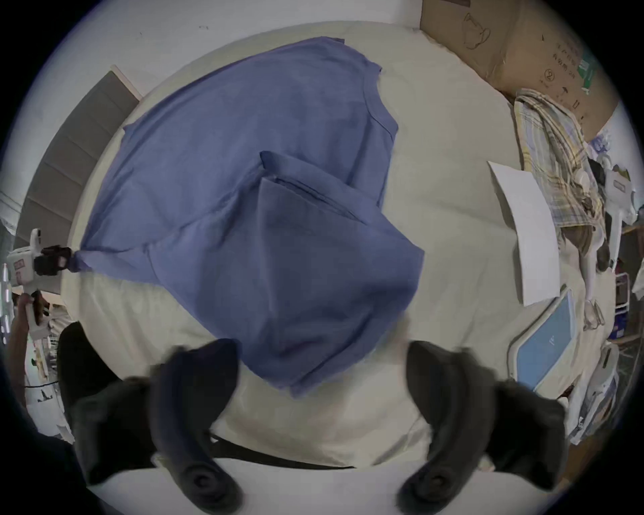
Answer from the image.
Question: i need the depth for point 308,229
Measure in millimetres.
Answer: Close to 177 mm.

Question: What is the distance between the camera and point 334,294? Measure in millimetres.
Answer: Close to 164 mm.

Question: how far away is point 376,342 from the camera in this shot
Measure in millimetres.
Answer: That's 118 mm.

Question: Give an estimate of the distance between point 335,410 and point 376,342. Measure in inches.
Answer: About 2.4 in apart.

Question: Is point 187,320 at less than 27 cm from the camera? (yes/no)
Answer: yes

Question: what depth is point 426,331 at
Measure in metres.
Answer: 0.117 m or so.

